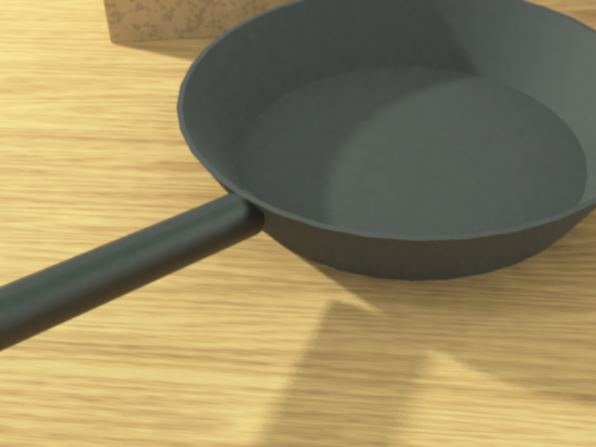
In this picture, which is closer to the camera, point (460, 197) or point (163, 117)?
point (460, 197)

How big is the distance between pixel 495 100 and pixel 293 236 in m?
0.183

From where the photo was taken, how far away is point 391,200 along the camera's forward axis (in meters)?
0.469

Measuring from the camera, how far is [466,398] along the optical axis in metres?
0.374

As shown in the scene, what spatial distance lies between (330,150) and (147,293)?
0.445 feet

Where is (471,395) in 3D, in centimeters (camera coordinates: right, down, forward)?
(7.0, 7.0, 37.5)

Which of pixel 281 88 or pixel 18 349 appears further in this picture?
pixel 281 88

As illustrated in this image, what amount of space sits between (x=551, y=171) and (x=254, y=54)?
18.1 centimetres

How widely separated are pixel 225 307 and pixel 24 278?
103 mm

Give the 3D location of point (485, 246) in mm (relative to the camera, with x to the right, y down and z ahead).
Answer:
(80, 10, 394)

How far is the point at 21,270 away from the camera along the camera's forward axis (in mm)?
444

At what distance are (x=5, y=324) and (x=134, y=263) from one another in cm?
5.7

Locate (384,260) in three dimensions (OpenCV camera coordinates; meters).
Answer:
(0.038, 0.016, 0.407)

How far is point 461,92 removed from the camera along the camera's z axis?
0.545 m

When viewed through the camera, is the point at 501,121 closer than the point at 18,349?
No

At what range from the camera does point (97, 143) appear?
20.68 inches

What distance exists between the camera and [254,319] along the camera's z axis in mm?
413

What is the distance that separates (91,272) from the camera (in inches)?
13.93

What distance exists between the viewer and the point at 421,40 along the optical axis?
0.567 m

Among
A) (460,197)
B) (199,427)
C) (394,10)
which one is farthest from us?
(394,10)

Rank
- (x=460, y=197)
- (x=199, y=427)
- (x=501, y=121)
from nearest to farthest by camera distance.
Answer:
(x=199, y=427) → (x=460, y=197) → (x=501, y=121)

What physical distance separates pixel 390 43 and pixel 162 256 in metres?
0.256

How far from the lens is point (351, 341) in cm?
40.0
